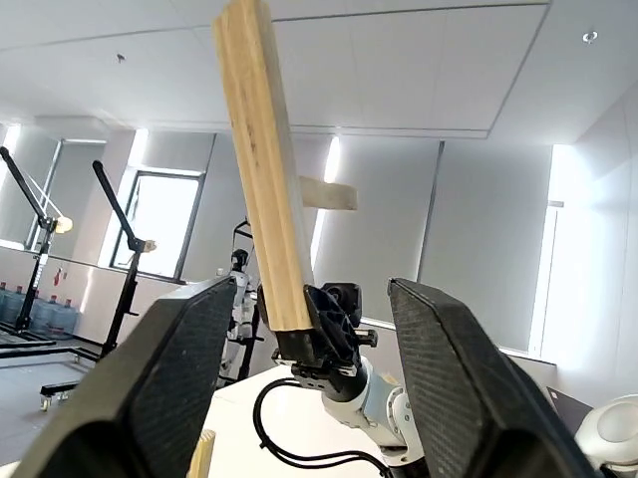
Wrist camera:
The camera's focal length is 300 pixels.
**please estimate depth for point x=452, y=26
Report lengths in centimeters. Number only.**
162.9

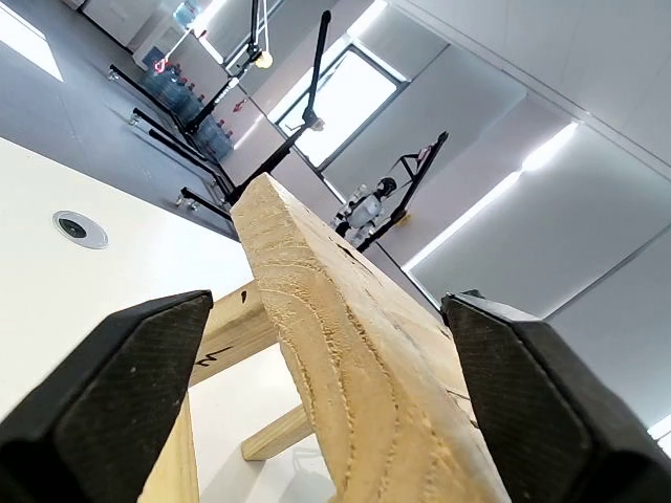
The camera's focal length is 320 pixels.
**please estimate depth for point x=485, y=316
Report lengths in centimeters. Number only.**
7.8

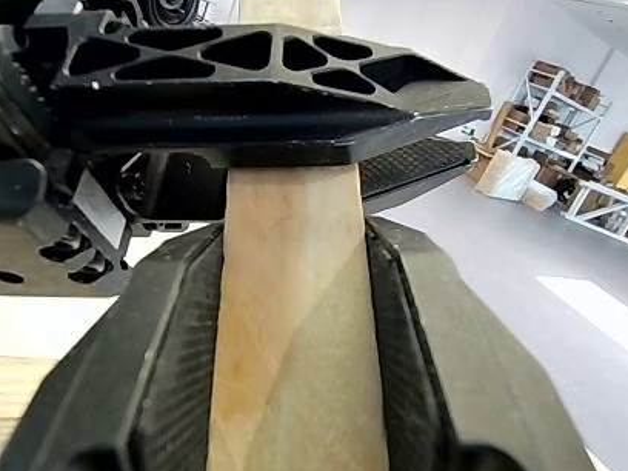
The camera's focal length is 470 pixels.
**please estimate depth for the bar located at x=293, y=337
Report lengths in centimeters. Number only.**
8.4

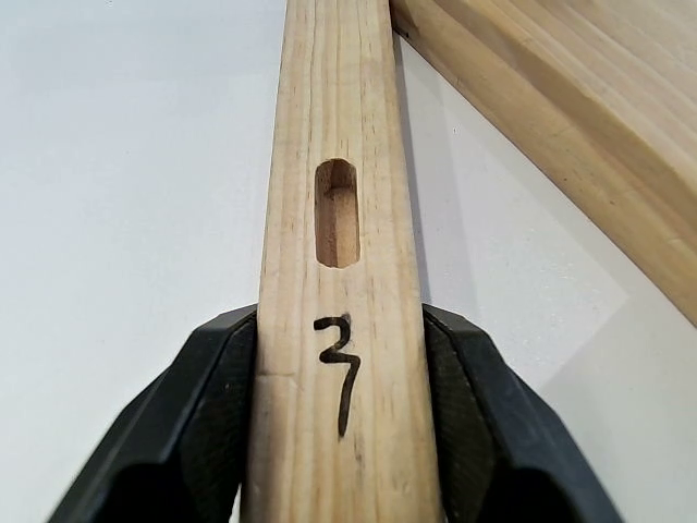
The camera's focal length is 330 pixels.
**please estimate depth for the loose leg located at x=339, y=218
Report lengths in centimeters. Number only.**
10.7

